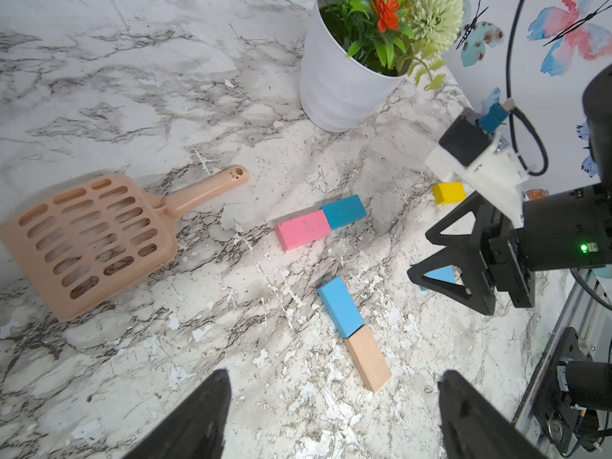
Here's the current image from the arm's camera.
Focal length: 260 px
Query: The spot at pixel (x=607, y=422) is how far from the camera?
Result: 0.327 m
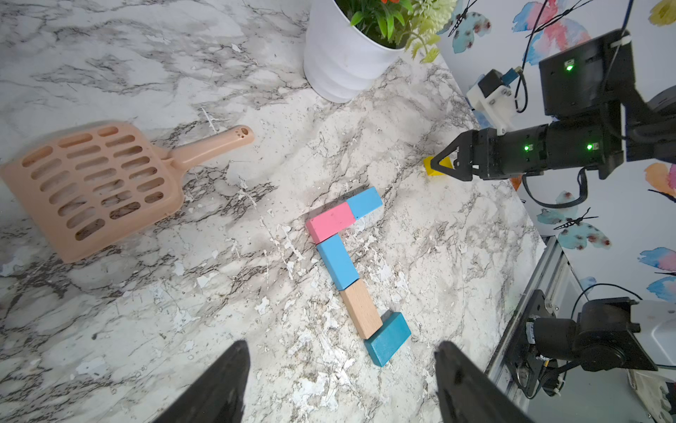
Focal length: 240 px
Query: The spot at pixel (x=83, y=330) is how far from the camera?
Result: 0.182 m
